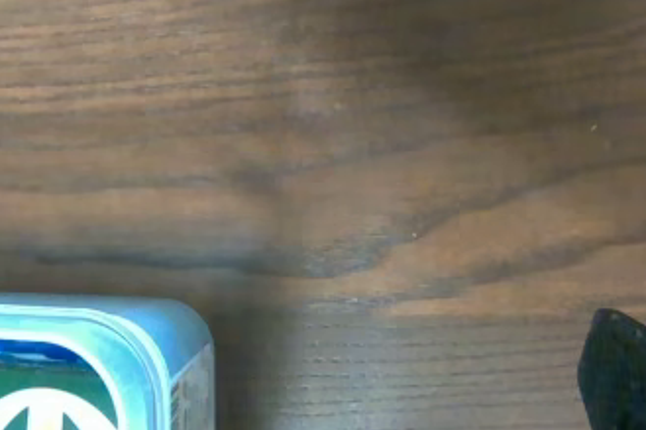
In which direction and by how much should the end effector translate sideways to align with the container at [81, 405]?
50 millimeters left
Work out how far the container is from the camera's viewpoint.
171 millimeters
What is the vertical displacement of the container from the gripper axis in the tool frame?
69 millimeters down
